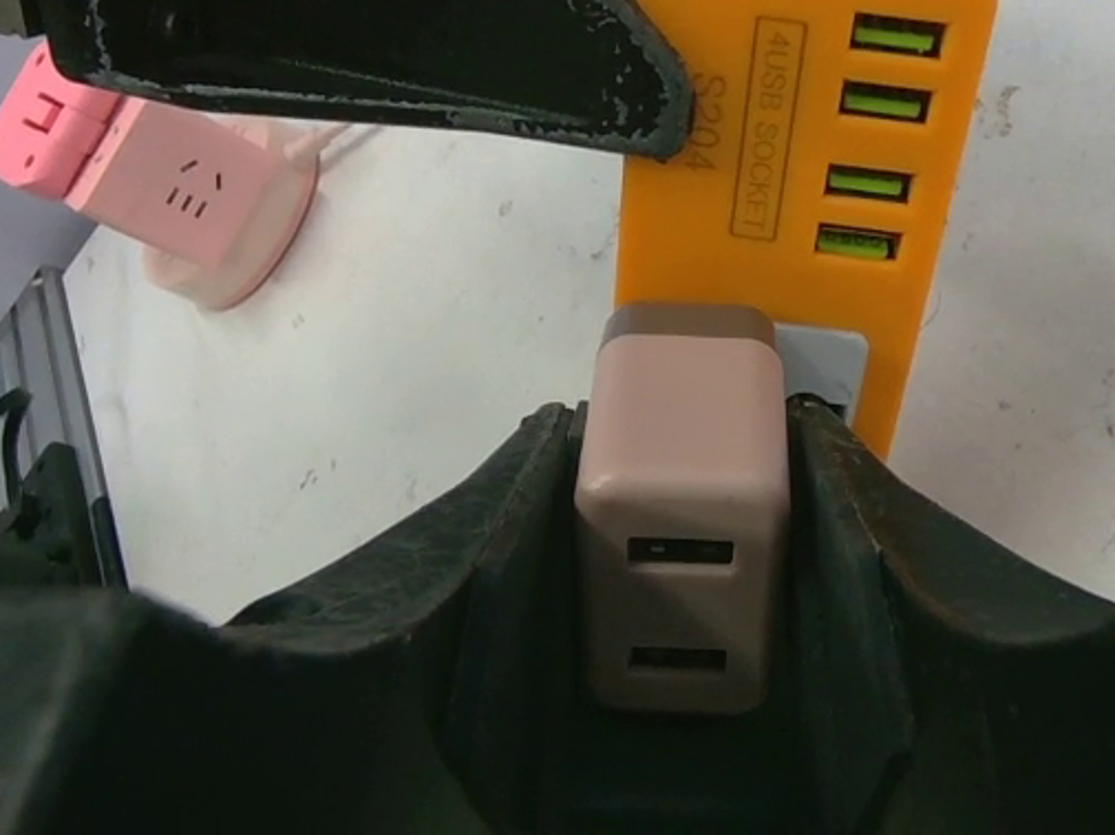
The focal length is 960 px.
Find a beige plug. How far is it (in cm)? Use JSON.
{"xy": [678, 498], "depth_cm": 11.2}
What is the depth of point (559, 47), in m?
0.129
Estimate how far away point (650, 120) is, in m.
0.132
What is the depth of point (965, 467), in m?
0.219
